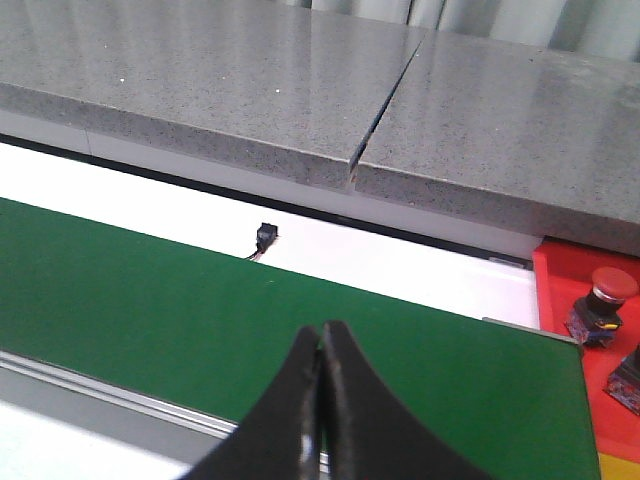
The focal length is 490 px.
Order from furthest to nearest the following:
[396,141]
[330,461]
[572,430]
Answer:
[396,141], [572,430], [330,461]

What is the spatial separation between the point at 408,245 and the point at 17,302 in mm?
399

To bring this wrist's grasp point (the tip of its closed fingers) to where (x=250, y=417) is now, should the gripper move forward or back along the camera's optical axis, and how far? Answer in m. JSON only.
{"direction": "back", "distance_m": 0.041}

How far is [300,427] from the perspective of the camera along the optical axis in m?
0.07

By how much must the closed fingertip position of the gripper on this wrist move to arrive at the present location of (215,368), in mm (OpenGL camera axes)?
(-74, -66, -229)

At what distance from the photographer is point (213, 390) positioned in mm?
331

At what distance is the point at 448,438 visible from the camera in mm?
319

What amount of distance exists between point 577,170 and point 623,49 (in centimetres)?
60.9

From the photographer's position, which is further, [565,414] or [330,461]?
[565,414]

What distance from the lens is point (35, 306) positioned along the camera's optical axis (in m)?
0.38

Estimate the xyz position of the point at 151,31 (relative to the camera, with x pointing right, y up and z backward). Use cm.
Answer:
(-28.3, 33.7, -85.0)

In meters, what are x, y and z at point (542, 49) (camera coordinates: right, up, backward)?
(0.440, 0.350, -0.971)

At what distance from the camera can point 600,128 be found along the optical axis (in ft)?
2.21

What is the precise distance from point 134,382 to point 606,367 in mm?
410

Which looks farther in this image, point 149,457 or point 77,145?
point 77,145

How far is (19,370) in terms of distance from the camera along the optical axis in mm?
349

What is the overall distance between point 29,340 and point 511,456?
335 millimetres

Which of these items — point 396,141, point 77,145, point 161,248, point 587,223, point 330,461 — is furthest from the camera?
point 77,145

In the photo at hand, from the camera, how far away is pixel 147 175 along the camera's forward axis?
2.174 ft

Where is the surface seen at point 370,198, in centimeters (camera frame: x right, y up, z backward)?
(6.3, 3.5, -57.8)

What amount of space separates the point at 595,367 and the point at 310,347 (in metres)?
0.45

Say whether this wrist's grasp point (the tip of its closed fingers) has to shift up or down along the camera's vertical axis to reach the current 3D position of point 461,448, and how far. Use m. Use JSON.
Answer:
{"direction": "down", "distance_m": 0.107}

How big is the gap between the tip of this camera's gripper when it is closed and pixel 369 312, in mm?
287

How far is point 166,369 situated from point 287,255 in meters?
0.24

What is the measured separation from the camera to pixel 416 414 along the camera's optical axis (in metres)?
0.33

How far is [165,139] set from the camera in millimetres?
606

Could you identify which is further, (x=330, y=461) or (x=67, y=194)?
(x=67, y=194)
